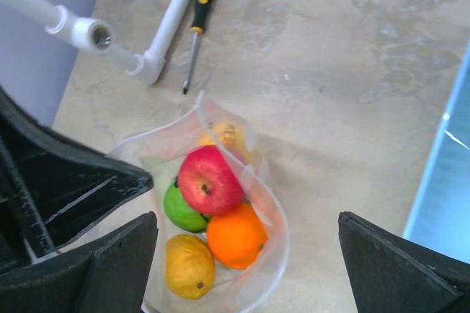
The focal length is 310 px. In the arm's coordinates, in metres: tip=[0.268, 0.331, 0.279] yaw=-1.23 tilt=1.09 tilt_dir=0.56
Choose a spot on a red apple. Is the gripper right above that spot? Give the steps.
Red apple: pixel (208, 182)
Going straight down, the gripper lands at: (329, 235)
Gap right in the picture ≈ -0.095 m
Gap up in the picture ≈ 0.051 m
Picture right, in the arm's axes = (cos(yaw), sin(yaw)) = (cos(-1.23), sin(-1.23)) = (0.334, -0.942)
Picture up, in the arm's axes = (-sin(yaw), cos(yaw)) = (0.942, 0.334)
Move = gap right * picture right + gap up * picture up = -0.095 * (0.334, -0.942) + 0.051 * (0.942, 0.334) = (0.016, 0.107) m
New position = tip + move = (0.268, 0.331) + (0.016, 0.107) = (0.284, 0.438) m
Length of the move = sqrt(0.016^2 + 0.107^2) = 0.108 m
Lined up (within 0.02 m)? 0.108 >= 0.02, so no
